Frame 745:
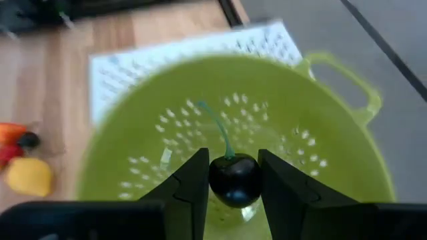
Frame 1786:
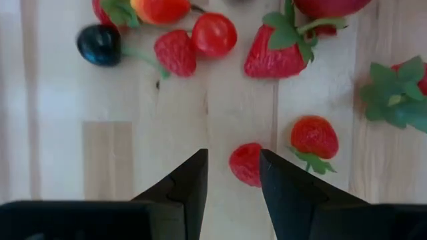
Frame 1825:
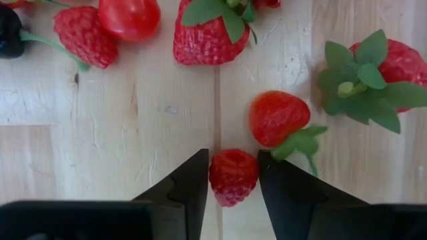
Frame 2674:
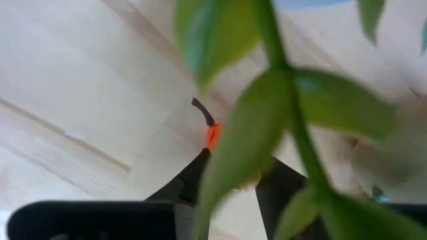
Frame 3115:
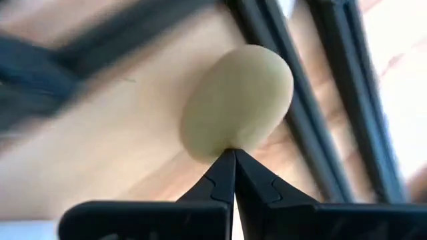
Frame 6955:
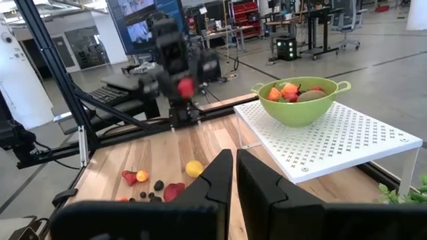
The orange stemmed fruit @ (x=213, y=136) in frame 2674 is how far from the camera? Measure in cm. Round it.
11
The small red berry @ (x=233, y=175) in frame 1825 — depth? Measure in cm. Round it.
10
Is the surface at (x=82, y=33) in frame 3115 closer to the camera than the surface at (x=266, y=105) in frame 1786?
yep
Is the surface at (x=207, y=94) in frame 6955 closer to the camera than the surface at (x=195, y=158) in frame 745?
nope
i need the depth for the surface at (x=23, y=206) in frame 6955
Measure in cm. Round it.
191
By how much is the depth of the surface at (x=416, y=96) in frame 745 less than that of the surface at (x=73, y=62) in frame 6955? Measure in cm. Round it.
307
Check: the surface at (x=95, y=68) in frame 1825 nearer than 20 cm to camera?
yep
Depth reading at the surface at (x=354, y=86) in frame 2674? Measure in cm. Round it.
12
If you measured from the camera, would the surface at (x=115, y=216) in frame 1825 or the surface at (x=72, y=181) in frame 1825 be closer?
surface at (x=115, y=216) in frame 1825
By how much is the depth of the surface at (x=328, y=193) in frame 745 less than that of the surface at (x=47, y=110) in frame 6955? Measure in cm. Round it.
365
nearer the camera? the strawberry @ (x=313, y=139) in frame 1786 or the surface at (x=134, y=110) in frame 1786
strawberry @ (x=313, y=139) in frame 1786
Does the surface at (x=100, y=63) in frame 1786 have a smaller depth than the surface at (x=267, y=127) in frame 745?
yep
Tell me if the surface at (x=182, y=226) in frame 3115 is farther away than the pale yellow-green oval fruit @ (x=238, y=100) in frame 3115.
nope
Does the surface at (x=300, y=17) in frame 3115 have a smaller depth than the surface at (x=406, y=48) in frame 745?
yep
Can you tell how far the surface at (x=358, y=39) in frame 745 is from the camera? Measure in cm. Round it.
156
